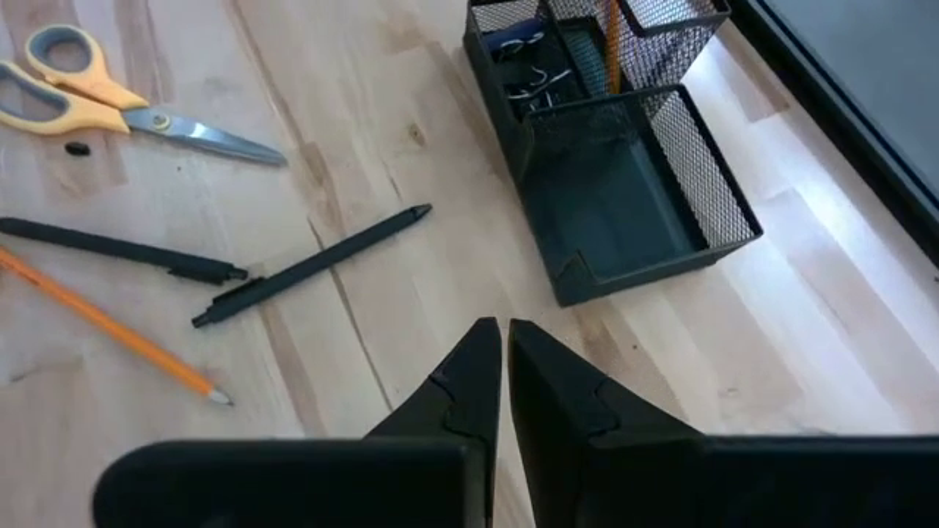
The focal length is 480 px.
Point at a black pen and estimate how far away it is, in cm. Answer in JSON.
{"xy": [261, 288], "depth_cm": 26.1}
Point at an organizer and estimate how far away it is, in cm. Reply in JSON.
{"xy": [637, 207], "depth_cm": 30.7}
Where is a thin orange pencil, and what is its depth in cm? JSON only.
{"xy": [614, 65], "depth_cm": 29.0}
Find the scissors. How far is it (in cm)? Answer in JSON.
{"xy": [119, 112], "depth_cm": 28.9}
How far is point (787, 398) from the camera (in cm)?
27.5
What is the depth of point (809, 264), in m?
0.307
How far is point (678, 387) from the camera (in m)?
0.270
